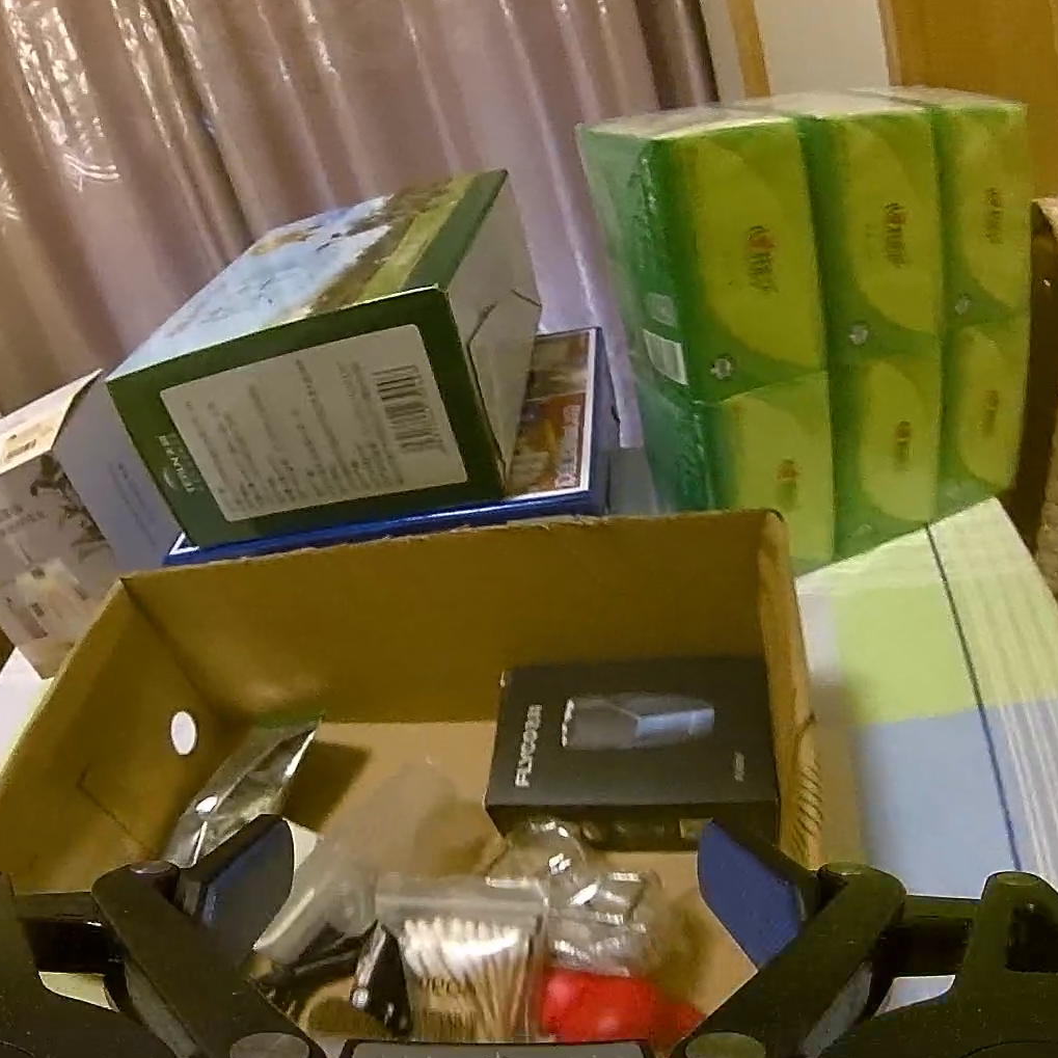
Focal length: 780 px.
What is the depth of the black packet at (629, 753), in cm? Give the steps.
Physical span ≈ 8.7 cm
Edge pixels: (624, 662), (635, 849)
Span in the image = √((635 − 624)² + (849 − 662)²) = 187 px
Depth = focal length × physical span ÷ span in the image = 780 × 8.7 ÷ 187 = 36.3 cm
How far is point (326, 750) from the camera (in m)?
0.437
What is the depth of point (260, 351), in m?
0.357
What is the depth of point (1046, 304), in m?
0.395
